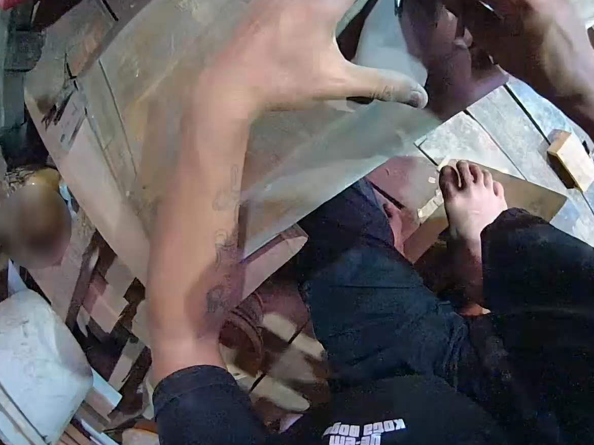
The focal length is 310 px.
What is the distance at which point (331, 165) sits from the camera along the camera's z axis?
0.250 meters

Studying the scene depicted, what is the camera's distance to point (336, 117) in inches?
8.98

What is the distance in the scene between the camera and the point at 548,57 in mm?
112

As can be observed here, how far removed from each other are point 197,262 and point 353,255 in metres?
0.250

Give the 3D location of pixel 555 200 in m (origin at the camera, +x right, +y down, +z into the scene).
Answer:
(0.449, -0.032, 0.409)

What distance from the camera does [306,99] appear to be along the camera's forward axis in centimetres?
18.8

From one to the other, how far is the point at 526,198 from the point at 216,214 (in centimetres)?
56.8

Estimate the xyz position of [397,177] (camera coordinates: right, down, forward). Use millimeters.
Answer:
(306, -138, 916)

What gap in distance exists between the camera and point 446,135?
2.766 feet

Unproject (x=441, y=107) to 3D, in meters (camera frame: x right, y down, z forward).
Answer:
(0.112, -0.092, 0.217)

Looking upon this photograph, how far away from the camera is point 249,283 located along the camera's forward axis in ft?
1.026

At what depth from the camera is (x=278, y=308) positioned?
1113 millimetres

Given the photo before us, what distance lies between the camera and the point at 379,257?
406 mm

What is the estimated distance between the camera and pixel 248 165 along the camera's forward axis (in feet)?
0.813
